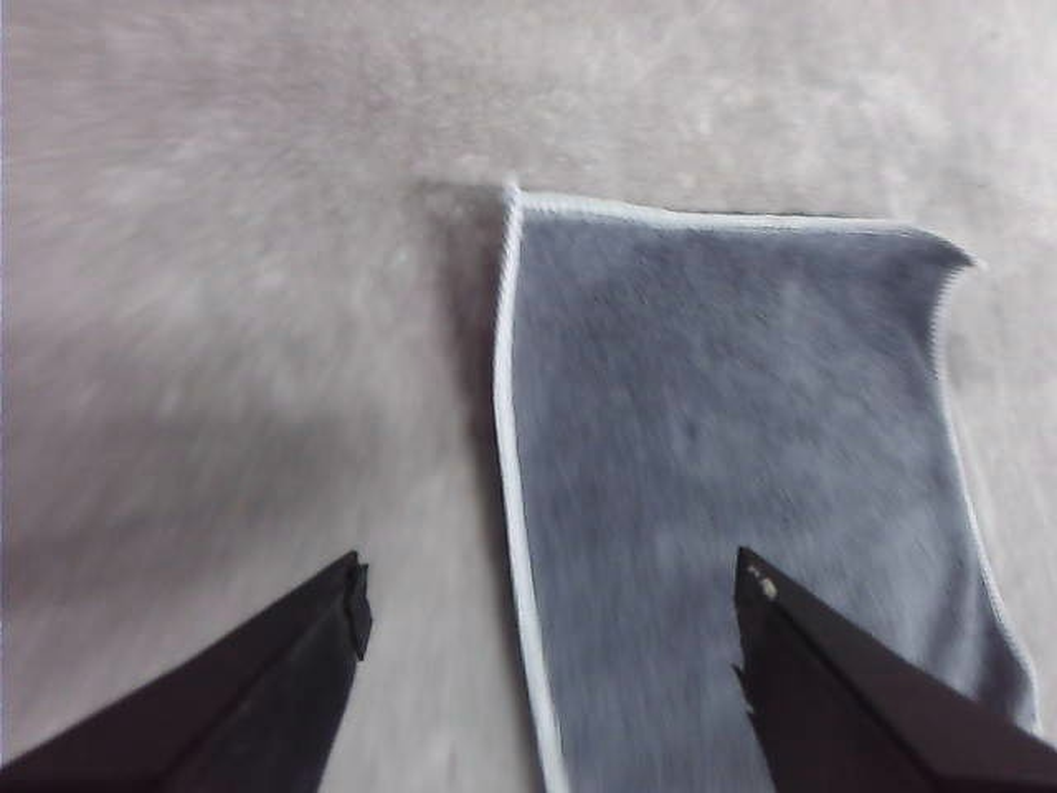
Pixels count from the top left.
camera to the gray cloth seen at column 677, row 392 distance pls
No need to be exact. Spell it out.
twenty-four centimetres

